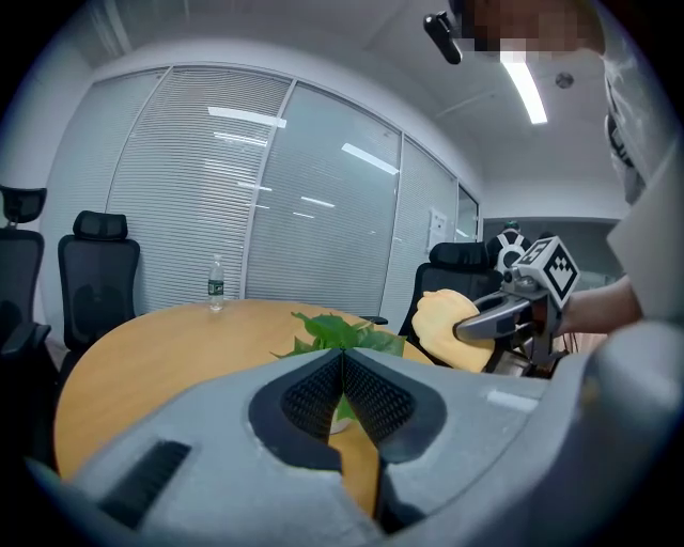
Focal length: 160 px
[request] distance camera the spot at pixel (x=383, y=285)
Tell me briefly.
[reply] Looks like 137.3 cm.
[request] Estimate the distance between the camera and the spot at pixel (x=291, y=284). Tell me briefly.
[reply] 102.4 cm.
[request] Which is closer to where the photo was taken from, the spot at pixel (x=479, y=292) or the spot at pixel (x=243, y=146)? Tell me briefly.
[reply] It's the spot at pixel (x=479, y=292).
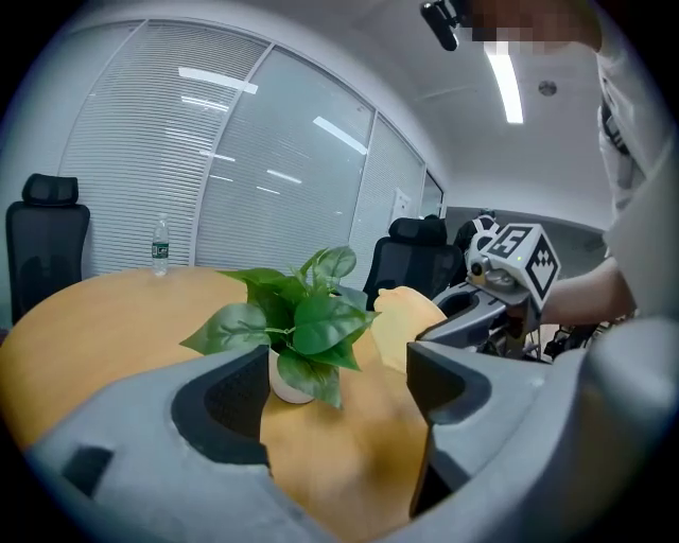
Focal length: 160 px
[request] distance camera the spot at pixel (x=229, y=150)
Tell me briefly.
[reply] Looks like 67.7 cm.
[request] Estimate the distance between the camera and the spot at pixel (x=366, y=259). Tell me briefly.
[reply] 155.6 cm.
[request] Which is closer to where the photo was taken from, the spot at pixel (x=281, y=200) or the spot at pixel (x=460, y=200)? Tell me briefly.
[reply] It's the spot at pixel (x=281, y=200).
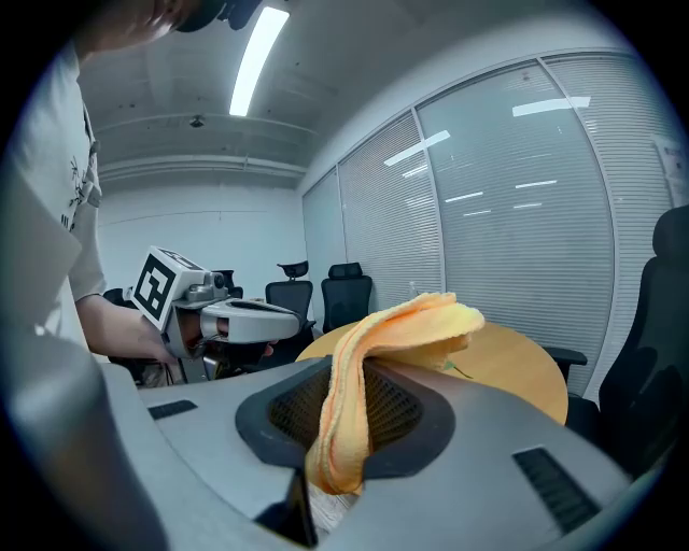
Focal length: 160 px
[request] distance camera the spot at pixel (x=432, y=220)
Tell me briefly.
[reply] Looks like 105.9 cm.
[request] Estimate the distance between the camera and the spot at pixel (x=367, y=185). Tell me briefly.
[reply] 148.7 cm.
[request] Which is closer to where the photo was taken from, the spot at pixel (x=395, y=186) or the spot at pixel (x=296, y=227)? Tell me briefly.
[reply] It's the spot at pixel (x=395, y=186).
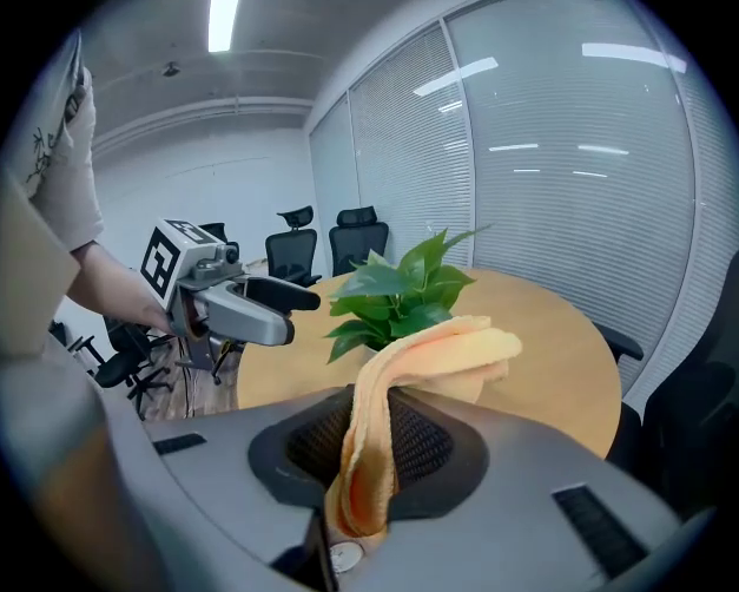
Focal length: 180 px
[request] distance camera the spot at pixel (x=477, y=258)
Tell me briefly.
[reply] Looks like 90.6 cm.
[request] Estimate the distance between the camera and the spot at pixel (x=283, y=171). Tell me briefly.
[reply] 206.5 cm.
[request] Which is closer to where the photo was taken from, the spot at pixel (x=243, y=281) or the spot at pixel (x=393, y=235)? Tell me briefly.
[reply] It's the spot at pixel (x=243, y=281).
